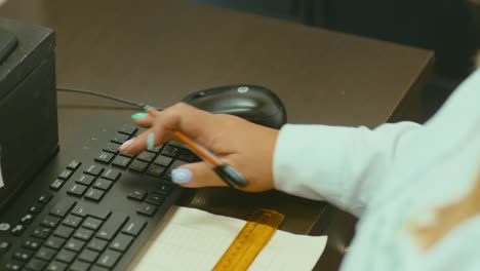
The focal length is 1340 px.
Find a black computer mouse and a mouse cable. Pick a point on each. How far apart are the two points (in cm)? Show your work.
Black computer mouse: at (242, 104), depth ≈ 136.6 cm
Mouse cable: at (108, 97), depth ≈ 146.2 cm
Difference in the image plane ≈ 14.7 cm
Depth difference = 146.2 - 136.6 = 9.6 cm
Distance = sqrt(difference in the image plane^2 + depth difference^2) = sqrt(14.7^2 + 9.6^2) = 17.6 cm
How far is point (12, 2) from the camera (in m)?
1.635
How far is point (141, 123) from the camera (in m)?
1.375
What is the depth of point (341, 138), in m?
1.327
